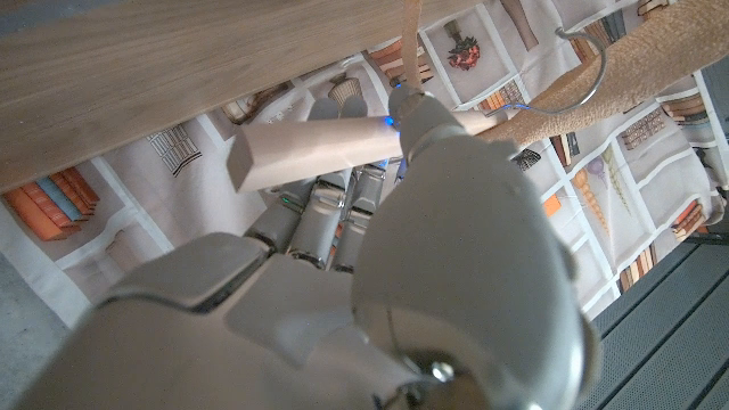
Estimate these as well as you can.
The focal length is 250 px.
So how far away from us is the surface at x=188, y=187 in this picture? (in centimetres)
47.9 centimetres
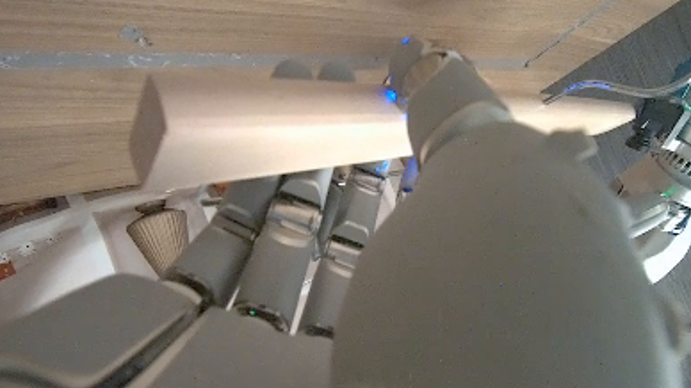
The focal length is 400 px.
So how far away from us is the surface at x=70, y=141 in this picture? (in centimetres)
41.7 centimetres
